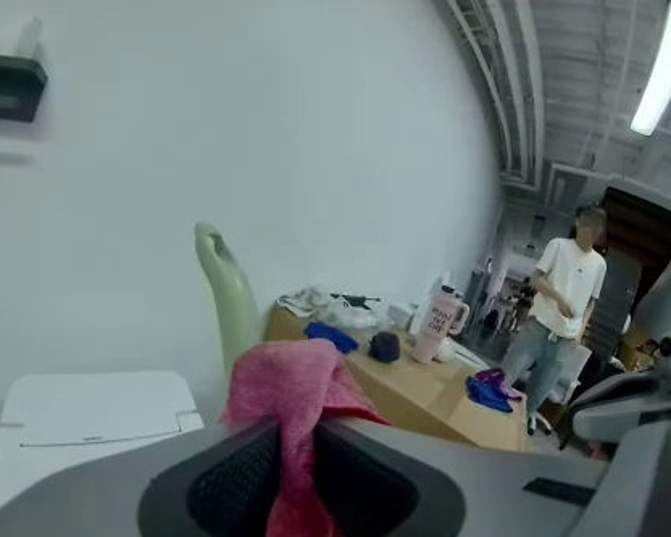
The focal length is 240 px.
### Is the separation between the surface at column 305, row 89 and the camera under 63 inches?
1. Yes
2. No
1

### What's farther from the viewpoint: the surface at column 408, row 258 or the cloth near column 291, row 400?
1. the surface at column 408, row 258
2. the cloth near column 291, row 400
1

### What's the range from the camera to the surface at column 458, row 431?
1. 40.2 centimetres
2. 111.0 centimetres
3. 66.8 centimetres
1

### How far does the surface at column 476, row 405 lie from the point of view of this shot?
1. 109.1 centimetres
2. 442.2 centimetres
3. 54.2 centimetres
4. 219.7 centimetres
3

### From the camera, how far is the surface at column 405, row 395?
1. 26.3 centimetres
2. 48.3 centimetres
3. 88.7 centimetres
2

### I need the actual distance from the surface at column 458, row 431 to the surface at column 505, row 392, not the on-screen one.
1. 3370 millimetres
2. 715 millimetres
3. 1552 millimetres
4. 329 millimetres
4

